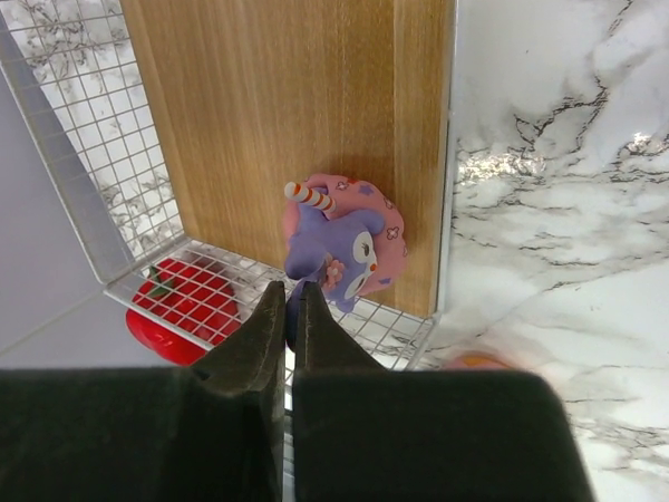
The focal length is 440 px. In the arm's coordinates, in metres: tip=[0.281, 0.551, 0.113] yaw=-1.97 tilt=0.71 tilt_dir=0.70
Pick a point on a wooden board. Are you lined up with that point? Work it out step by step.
Wooden board: at (285, 73)
Spot straight below the gripper: (342, 257)
Error right in the picture ≈ -0.065 m
Error up in the picture ≈ 0.051 m
Picture right, in the arm's axes = (cos(yaw), sin(yaw)) = (cos(-1.97), sin(-1.97)) = (-0.389, -0.921)
Picture up, in the arm's axes = (-sin(yaw), cos(yaw)) = (0.921, -0.389)
Move = error right · picture right + error up · picture up = -0.065 · (-0.389, -0.921) + 0.051 · (0.921, -0.389) = (0.072, 0.040) m
Target = tip + move = (0.281, 0.551) + (0.072, 0.040) = (0.353, 0.591) m
Length of the move = √(0.072² + 0.040²) = 0.082 m
Lined up (within 0.02 m)? 0.082 ≥ 0.02, so no
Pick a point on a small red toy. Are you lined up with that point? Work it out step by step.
Small red toy: at (176, 289)
Spot straight below the gripper: (342, 257)
Error right in the picture ≈ -0.156 m
Error up in the picture ≈ -0.107 m
Picture right, in the arm's axes = (cos(yaw), sin(yaw)) = (cos(-1.97), sin(-1.97)) = (-0.389, -0.921)
Picture up, in the arm's axes = (-sin(yaw), cos(yaw)) = (0.921, -0.389)
Move = error right · picture right + error up · picture up = -0.156 · (-0.389, -0.921) + (-0.107) · (0.921, -0.389) = (-0.038, 0.185) m
Target = tip + move = (0.281, 0.551) + (-0.038, 0.185) = (0.243, 0.736) m
Length of the move = √((-0.038)² + 0.185²) = 0.189 m
Lined up (within 0.02 m)? 0.189 ≥ 0.02, so no
